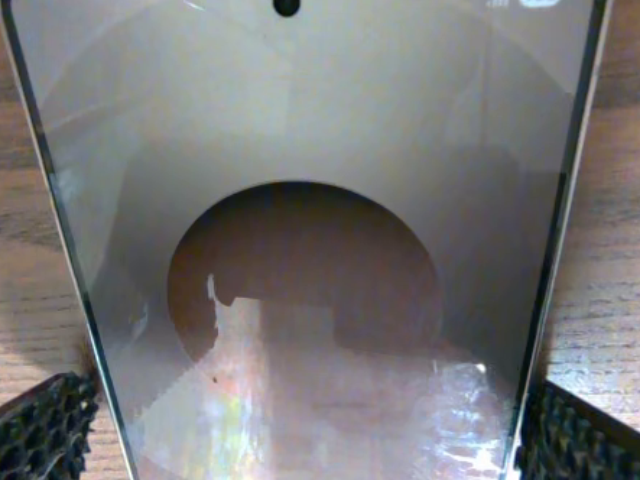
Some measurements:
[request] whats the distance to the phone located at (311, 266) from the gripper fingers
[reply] It's 3.2 cm.
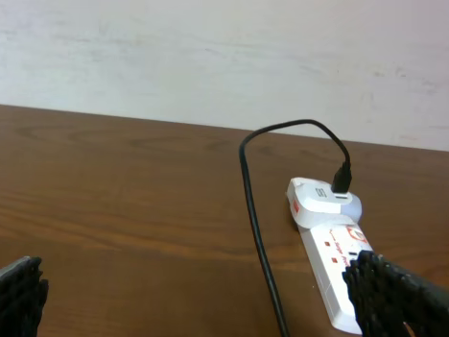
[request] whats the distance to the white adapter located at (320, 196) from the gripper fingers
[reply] It's 27.9 cm.
